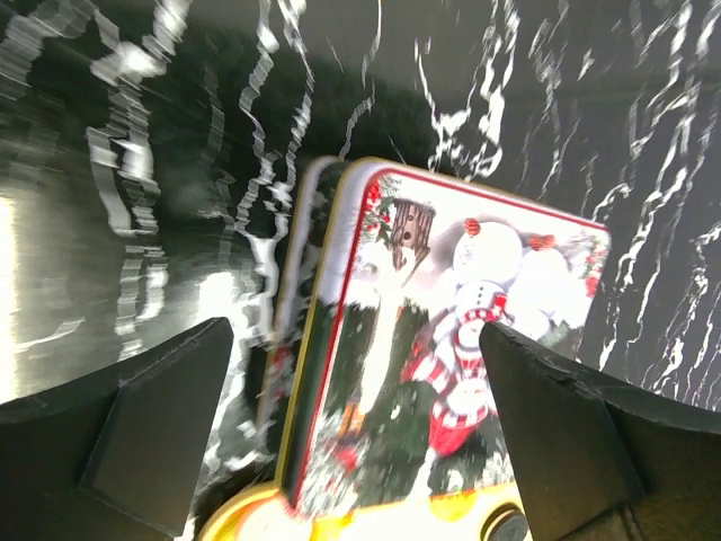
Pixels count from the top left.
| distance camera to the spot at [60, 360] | 7.6 inches. |
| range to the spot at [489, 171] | 10.8 inches. |
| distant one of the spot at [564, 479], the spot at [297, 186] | The spot at [297, 186]. |
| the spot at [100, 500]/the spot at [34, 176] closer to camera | The spot at [100, 500]. |
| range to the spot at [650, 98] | 12.9 inches. |
